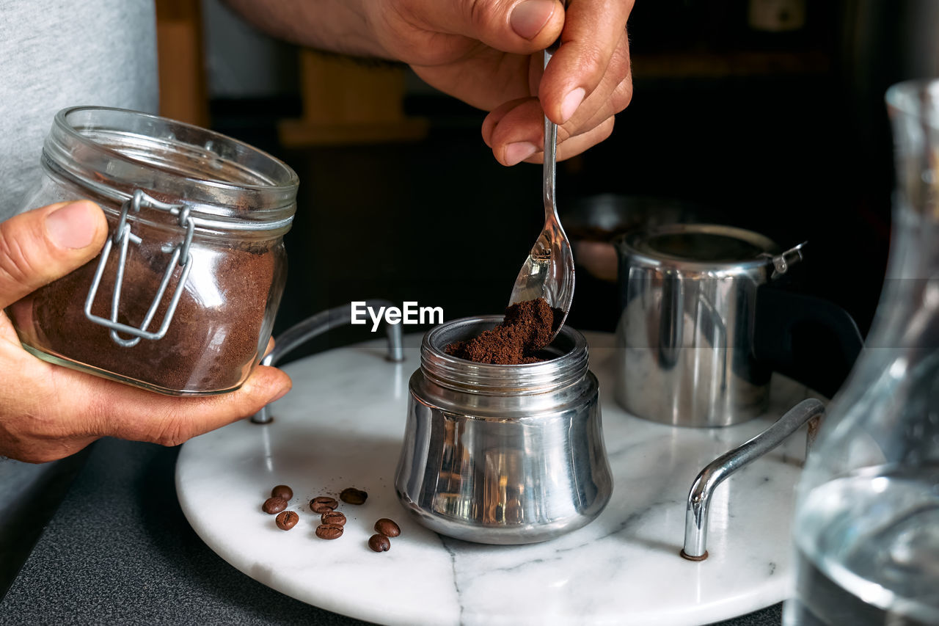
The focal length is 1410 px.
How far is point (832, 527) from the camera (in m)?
0.43
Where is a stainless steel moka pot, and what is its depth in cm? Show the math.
Location: (503, 442)
Edge pixels: (411, 376), (601, 509)
Size in the image = √((601 − 411)² + (509 − 376)²) = 232 px
Physical size ≈ 9.3 cm
Distance from the camera = focal length × physical size / size in the image = 1410 × 9.3 / 232 = 56.5 cm
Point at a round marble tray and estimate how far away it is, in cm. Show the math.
Location: (486, 577)
Edge pixels: (177, 483), (787, 539)
Size in the image = √((787 − 177)² + (539 − 483)²) = 613 px
Physical size ≈ 25.7 cm
Distance from the camera = focal length × physical size / size in the image = 1410 × 25.7 / 613 = 59.1 cm
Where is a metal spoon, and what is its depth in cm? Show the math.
Location: (549, 244)
Edge pixels: (552, 46), (552, 337)
Size in the image = 337 − 46 = 291 px
Physical size ≈ 13.0 cm
Distance from the camera = focal length × physical size / size in the image = 1410 × 13.0 / 291 = 63.0 cm
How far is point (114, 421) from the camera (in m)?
0.57
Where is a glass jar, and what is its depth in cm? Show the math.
Location: (163, 254)
Edge pixels: (154, 116), (168, 392)
Size in the image = √((168 − 154)² + (392 − 116)²) = 276 px
Physical size ≈ 10.7 cm
Distance from the camera = focal length × physical size / size in the image = 1410 × 10.7 / 276 = 54.7 cm
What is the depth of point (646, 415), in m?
0.70
